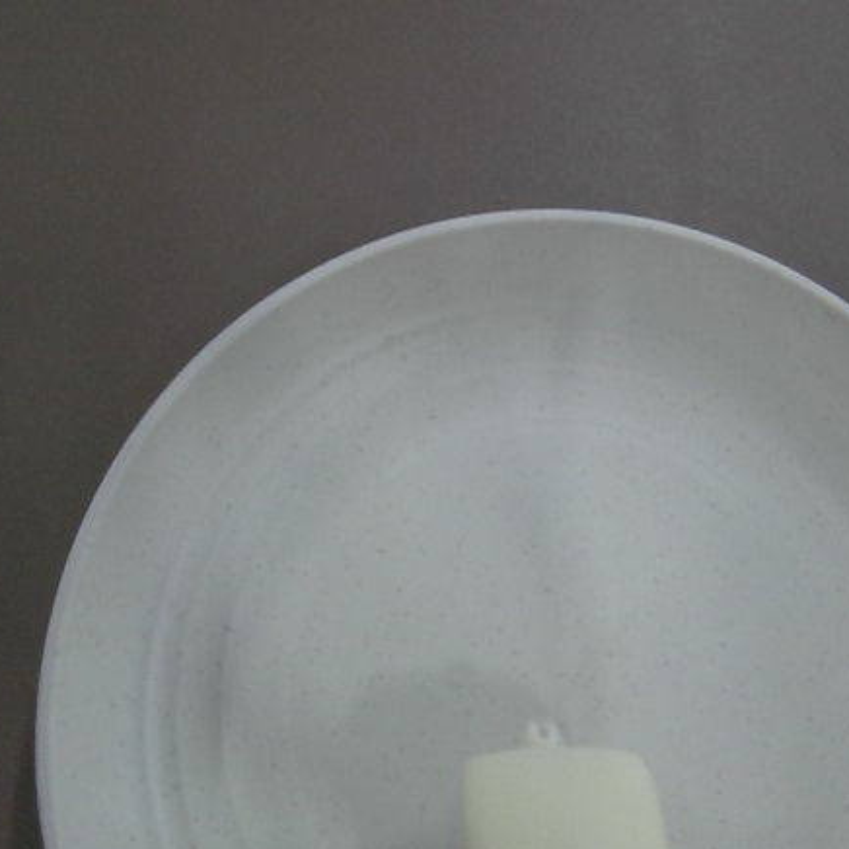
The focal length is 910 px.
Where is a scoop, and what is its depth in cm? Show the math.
Position in the image: (567, 848)
Endpoints: (466, 828), (664, 828)
Apparent size = 664 - 466 = 198 px
Real size ≈ 2.9 cm
Distance from the camera = focal length * real size / apparent size = 910 * 2.9 / 198 = 13.3 cm
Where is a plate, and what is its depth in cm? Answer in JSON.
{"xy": [581, 468], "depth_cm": 20.6}
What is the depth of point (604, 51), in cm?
24.2
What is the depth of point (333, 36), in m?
0.23
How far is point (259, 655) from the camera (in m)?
0.19
